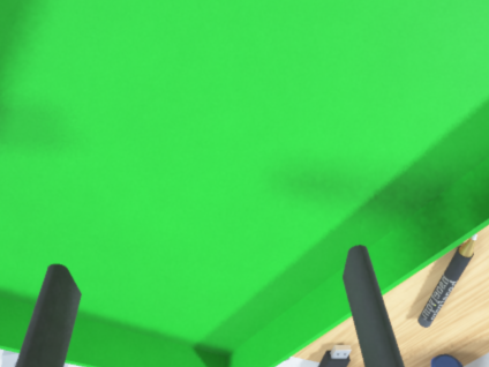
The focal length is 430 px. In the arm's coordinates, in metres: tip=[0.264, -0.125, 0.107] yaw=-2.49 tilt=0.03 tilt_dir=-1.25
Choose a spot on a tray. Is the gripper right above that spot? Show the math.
Tray: at (233, 96)
Where the gripper would land: (210, 148)
Error right in the picture ≈ 0.011 m
Error up in the picture ≈ 0.026 m
Picture right, in the arm's axes = (cos(yaw), sin(yaw)) = (cos(-2.49), sin(-2.49)) = (-0.795, -0.606)
Picture up, in the arm's axes = (-sin(yaw), cos(yaw)) = (0.606, -0.795)
Move = error right × picture right + error up × picture up = 0.011 × (-0.795, -0.606) + 0.026 × (0.606, -0.795) = (0.007, -0.027) m
New position = tip + move = (0.264, -0.125) + (0.007, -0.027) = (0.271, -0.152) m
Distance to move = √(0.007² + (-0.027)²) = 0.028 m
Lined up (within 0.02 m)? 0.028 ≥ 0.02, so no
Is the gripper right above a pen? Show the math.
Pen: at (448, 282)
Where the gripper would land: (210, 148)
Error right in the picture ≈ 0.135 m
Error up in the picture ≈ -0.105 m
Picture right, in the arm's axes = (cos(yaw), sin(yaw)) = (cos(-2.49), sin(-2.49)) = (-0.795, -0.606)
Picture up, in the arm's axes = (-sin(yaw), cos(yaw)) = (0.606, -0.795)
Move = error right × picture right + error up × picture up = 0.135 × (-0.795, -0.606) + (-0.105) × (0.606, -0.795) = (-0.171, 0.002) m
New position = tip + move = (0.264, -0.125) + (-0.171, 0.002) = (0.093, -0.123) m
Distance to move = √((-0.171)² + 0.002²) = 0.171 m
Lined up (within 0.02 m)? 0.171 ≥ 0.02, so no
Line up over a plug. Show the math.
Plug: at (333, 364)
Where the gripper would land: (210, 148)
Error right in the picture ≈ 0.075 m
Error up in the picture ≈ -0.200 m
Picture right, in the arm's axes = (cos(yaw), sin(yaw)) = (cos(-2.49), sin(-2.49)) = (-0.795, -0.606)
Picture up, in the arm's axes = (-sin(yaw), cos(yaw)) = (0.606, -0.795)
Move = error right × picture right + error up × picture up = 0.075 × (-0.795, -0.606) + (-0.200) × (0.606, -0.795) = (-0.181, 0.114) m
New position = tip + move = (0.264, -0.125) + (-0.181, 0.114) = (0.083, -0.011) m
Distance to move = √((-0.181)² + 0.114²) = 0.214 m
Lined up before the move (within 0.02 m)? 0.214 ≥ 0.02, so no
